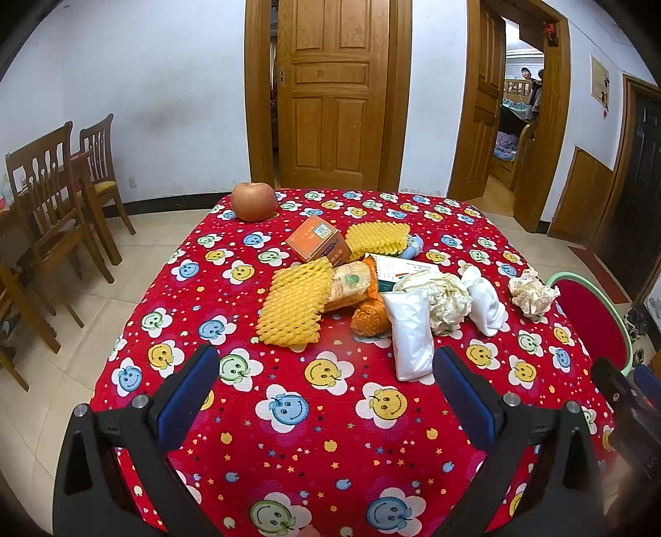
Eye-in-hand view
The orange box at x=318, y=240 is how far from the camera? Tell me briefly.
Answer:
Approximately 0.248 meters.
I want the one farther from the camera, the crumpled paper ball at x=448, y=300 or the apple at x=253, y=202. Answer in a sentence.
Answer:
My answer is the apple.
Report the depth value at the white cloth at x=486, y=302. Tell me briefly.
Answer:
0.201 meters, roughly.
Which is the far one, the spot at x=441, y=84 or the red smiley tablecloth at x=314, y=417? Tell me briefly.
Answer:
The spot at x=441, y=84, I'd say.
What's the range from the camera to the white plastic packet at x=409, y=333? Answer in a sentence.
Answer:
It's roughly 0.175 meters from the lens.
